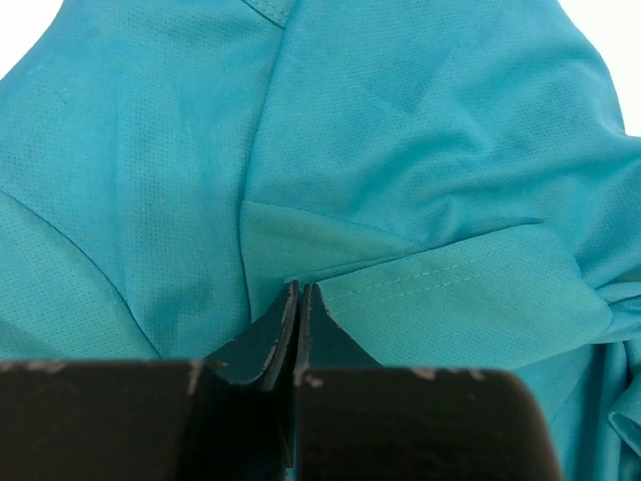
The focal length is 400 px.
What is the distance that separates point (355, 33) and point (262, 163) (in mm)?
64

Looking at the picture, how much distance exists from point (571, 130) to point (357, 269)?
0.106 metres

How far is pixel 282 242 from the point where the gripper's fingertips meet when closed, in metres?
0.022

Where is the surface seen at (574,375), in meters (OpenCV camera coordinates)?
(0.133, 0.068, 0.202)

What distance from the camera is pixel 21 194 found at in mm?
137

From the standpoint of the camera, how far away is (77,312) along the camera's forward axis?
0.466ft

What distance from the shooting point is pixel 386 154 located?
16.2 centimetres

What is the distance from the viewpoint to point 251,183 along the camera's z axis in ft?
0.509

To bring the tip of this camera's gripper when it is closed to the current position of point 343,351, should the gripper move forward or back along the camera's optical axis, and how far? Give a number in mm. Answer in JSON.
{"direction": "back", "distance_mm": 66}

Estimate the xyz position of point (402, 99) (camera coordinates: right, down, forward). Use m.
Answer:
(0.034, -0.059, 0.159)

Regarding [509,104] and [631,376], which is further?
[631,376]

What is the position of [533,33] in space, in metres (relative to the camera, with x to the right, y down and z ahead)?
(0.090, -0.088, 0.162)

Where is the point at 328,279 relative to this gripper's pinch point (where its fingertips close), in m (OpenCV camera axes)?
(0.009, -0.003, 0.011)

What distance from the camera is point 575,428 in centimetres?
20.3

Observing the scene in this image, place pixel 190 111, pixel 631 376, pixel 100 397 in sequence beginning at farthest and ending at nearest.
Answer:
pixel 631 376, pixel 190 111, pixel 100 397

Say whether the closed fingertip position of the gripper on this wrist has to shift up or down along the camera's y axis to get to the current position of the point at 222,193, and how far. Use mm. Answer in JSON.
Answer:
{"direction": "up", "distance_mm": 37}

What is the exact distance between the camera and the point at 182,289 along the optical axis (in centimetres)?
15.1

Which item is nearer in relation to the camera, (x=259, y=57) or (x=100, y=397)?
(x=100, y=397)

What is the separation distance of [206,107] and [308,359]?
0.113 meters

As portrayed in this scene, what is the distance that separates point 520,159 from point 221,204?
125mm

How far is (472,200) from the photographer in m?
0.172

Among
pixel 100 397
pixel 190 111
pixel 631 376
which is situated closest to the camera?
pixel 100 397

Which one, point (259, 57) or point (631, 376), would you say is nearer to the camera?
point (259, 57)

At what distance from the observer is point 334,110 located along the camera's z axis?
0.515 feet

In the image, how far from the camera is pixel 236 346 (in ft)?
0.282

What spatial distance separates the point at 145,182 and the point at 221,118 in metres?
0.038

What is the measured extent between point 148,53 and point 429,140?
0.115 meters
